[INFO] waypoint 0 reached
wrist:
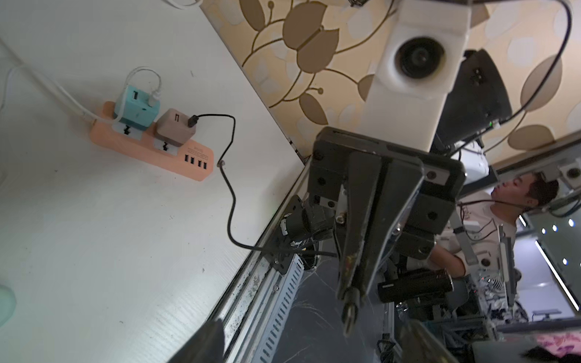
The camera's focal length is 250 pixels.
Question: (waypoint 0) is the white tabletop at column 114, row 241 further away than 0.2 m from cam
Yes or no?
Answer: yes

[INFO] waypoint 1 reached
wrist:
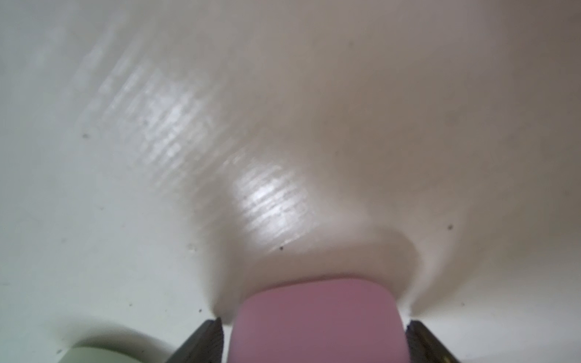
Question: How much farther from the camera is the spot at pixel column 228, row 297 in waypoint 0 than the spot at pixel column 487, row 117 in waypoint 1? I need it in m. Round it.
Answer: 0.35 m

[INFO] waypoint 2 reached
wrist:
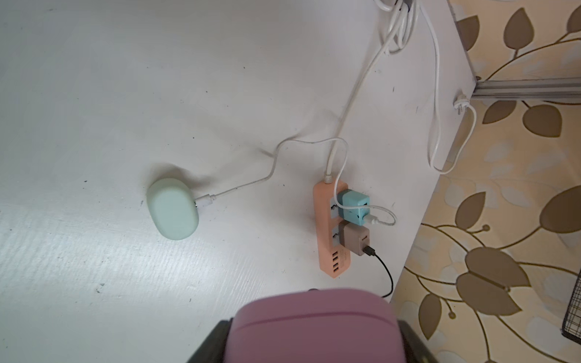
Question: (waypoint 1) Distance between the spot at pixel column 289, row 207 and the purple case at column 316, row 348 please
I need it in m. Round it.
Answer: 0.04 m

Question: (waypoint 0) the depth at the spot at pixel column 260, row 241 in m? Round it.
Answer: 0.50 m

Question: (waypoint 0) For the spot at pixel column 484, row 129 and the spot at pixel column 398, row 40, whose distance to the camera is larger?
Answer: the spot at pixel column 484, row 129

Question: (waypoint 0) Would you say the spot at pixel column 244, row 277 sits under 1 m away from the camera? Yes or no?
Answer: yes

